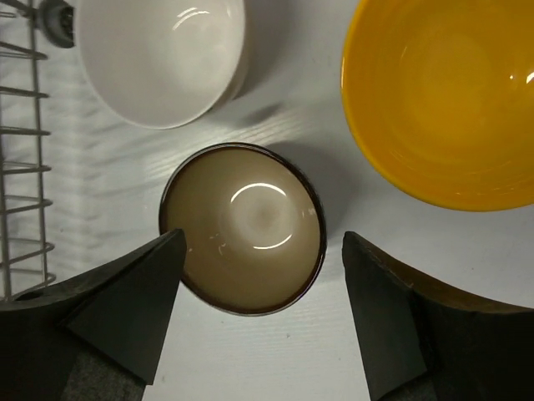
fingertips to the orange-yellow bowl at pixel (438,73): 12.5 cm
